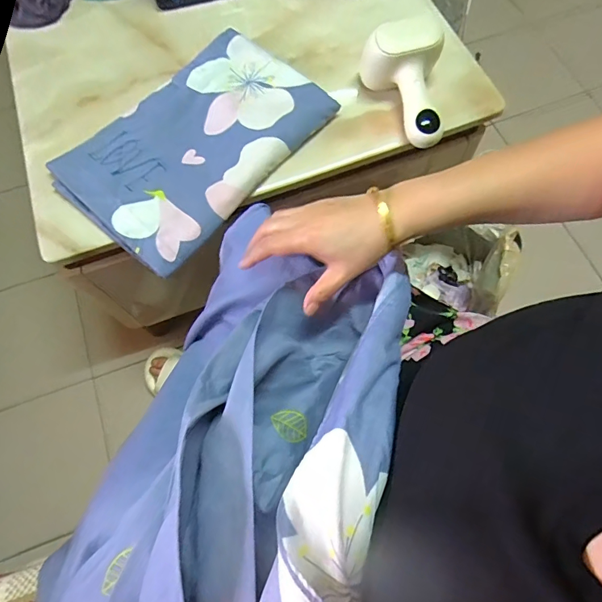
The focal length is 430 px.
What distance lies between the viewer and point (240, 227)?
55.0 cm

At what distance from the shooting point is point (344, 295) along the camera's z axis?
1.549ft

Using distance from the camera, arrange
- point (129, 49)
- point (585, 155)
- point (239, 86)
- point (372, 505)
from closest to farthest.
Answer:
1. point (372, 505)
2. point (585, 155)
3. point (239, 86)
4. point (129, 49)

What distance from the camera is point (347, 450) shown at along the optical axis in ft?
1.08

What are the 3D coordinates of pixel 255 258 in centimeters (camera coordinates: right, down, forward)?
(-4.5, -4.3, 42.4)

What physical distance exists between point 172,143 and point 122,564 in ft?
1.79

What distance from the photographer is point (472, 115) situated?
0.68 metres

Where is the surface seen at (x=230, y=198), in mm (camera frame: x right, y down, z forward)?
(-101, -148, 615)

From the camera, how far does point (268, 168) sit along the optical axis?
63.2cm

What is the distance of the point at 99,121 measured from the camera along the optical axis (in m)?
0.69

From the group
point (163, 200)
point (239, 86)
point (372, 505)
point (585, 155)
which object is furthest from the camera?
point (239, 86)

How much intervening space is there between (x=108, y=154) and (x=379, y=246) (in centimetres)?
47.0

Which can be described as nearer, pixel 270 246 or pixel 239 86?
pixel 270 246

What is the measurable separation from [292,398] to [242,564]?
183 mm

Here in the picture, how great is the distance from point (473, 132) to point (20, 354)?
1184 millimetres

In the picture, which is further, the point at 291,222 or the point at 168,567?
the point at 291,222

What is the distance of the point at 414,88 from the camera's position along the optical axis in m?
0.63

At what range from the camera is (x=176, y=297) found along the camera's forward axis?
3.311 feet

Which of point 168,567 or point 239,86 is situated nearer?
point 168,567

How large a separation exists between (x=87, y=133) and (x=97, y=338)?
51.6 cm

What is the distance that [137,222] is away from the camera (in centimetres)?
59.8

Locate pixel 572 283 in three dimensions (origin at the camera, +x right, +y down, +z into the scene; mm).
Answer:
(436, -29, 685)

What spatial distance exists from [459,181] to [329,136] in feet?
1.19
